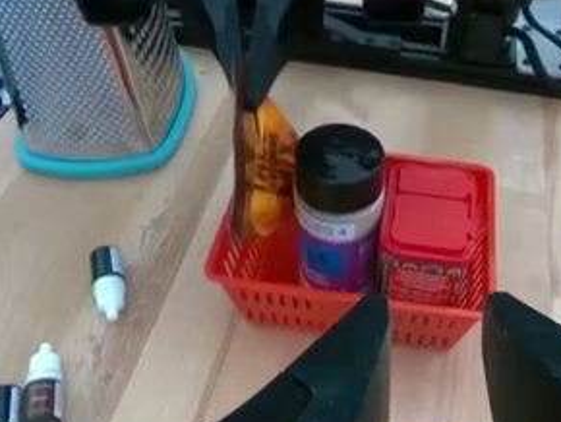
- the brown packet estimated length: 68 mm
